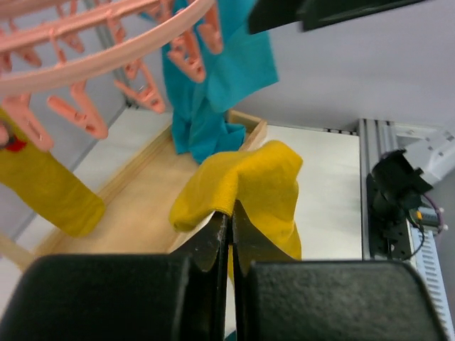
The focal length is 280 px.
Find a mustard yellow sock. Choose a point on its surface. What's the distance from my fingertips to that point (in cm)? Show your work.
Where the fingertips would meet: at (228, 206), depth ≈ 14.9 cm
Mustard yellow sock: at (46, 186), depth ≈ 43.3 cm
Ahead = object depth − fingertip depth = 43.3 − 14.9 = 28.4 cm
Right of the fingertips ≈ -28.9 cm
Down from the fingertips ≈ 0.5 cm
Total distance = √(ahead² + right² + down²) = √(28.4² + (-28.9)² + 0.5²) = 40.5 cm
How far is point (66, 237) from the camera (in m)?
0.562
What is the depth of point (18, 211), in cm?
62.1
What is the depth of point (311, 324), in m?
0.030
